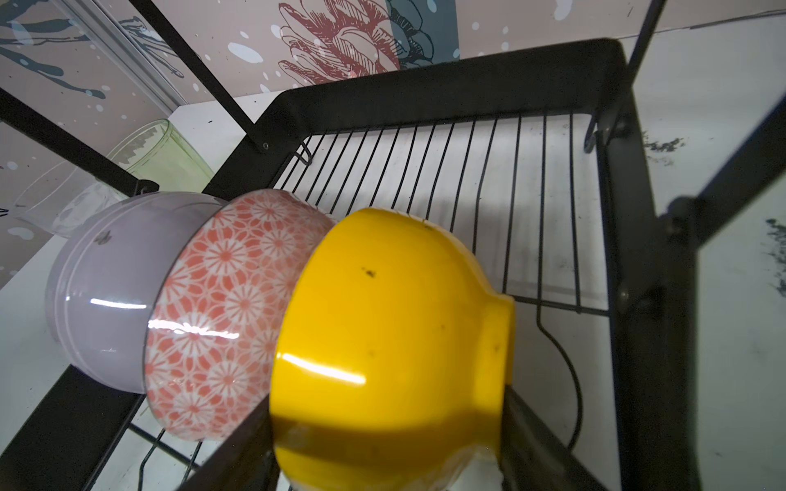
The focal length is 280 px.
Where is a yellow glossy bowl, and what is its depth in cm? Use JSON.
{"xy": [391, 369], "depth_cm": 6.9}
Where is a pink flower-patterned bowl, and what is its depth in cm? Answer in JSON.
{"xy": [214, 326], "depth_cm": 9.2}
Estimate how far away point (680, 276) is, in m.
0.07
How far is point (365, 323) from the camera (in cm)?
7.2
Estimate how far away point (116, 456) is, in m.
0.18
